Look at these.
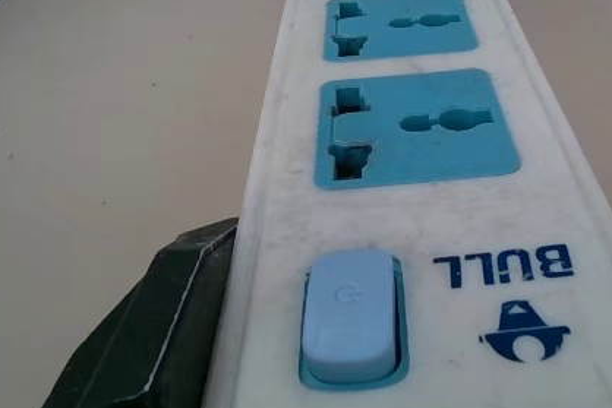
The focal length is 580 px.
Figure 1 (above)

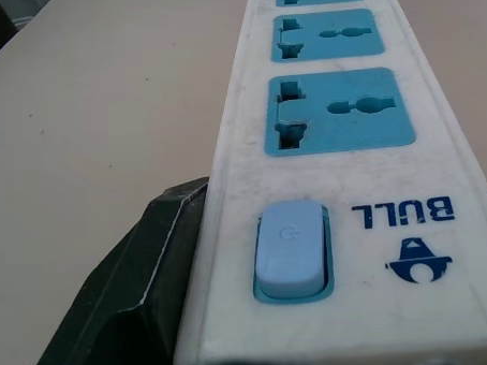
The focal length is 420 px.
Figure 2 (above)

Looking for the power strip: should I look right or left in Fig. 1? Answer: Right
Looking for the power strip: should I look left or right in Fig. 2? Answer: Right
